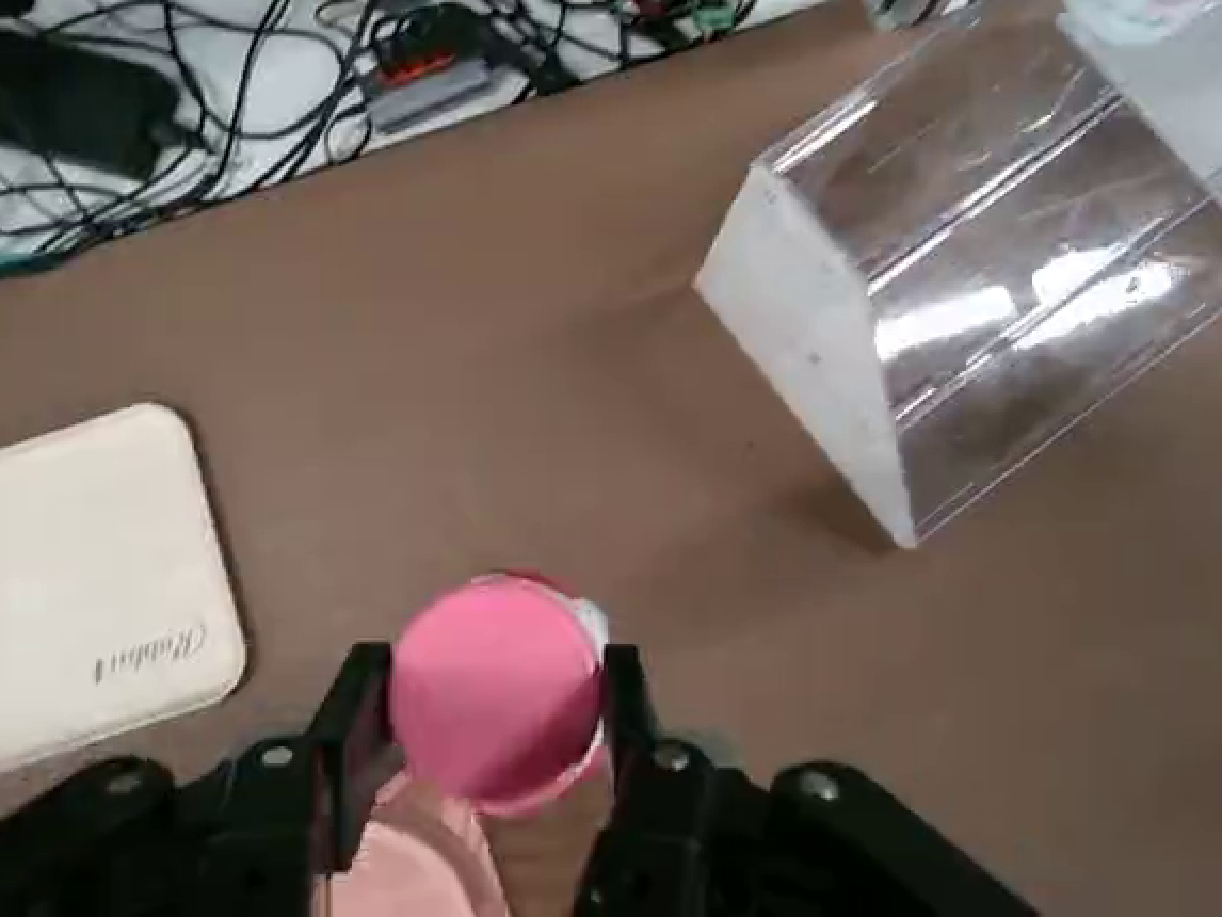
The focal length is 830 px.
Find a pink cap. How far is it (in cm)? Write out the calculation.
Pixel: (493, 692)
Edges: (494, 581), (494, 813)
Apparent size = 813 - 581 = 232 px
Actual size ≈ 3.8 cm
Depth = focal length * actual size / apparent size = 830 * 3.8 / 232 = 13.6 cm
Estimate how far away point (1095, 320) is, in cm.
58.9
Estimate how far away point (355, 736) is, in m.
0.121
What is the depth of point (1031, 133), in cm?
44.1
